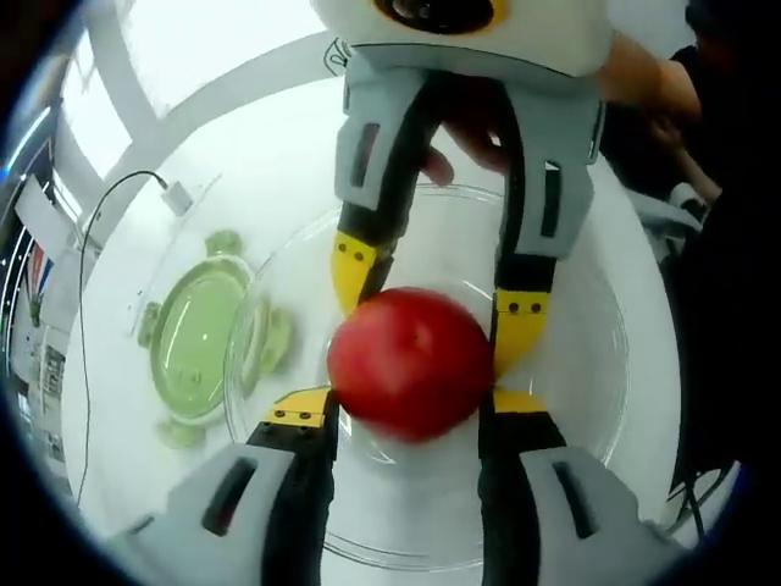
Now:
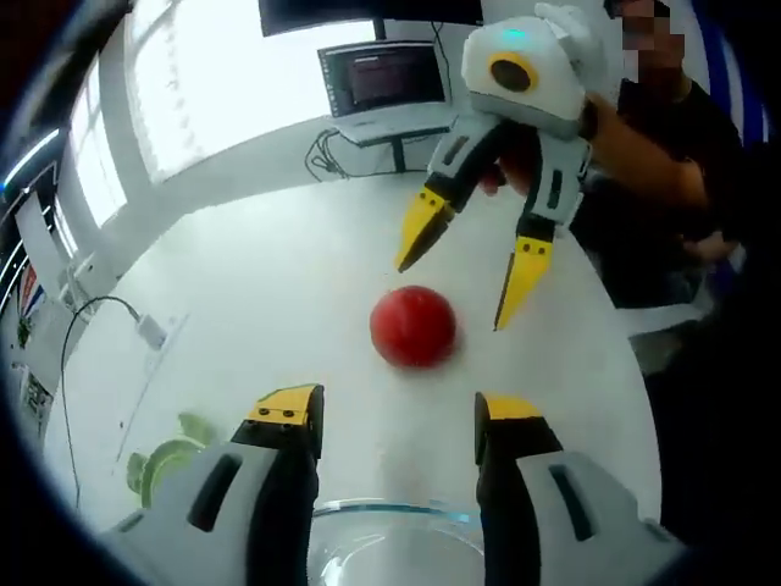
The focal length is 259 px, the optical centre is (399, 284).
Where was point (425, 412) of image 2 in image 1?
[441, 196]
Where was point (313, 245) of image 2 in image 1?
[337, 110]
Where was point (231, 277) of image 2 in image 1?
[258, 142]
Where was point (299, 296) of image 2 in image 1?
[327, 138]
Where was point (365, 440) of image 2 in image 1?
hidden
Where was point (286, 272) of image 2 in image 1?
[313, 128]
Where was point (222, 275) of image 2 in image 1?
[249, 144]
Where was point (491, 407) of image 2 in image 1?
on the gripper
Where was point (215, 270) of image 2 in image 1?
[241, 143]
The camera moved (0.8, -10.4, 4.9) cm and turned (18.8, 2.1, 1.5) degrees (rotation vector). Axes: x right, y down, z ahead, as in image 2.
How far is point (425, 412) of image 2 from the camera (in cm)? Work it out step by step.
Same point in image 1: (441, 196)
Lens distortion: too large to triangulate
Depth by eye ~ 18.4 cm
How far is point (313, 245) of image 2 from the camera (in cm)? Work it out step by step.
Same point in image 1: (337, 110)
Lens distortion: too large to triangulate
Depth by eye ~ 38.8 cm
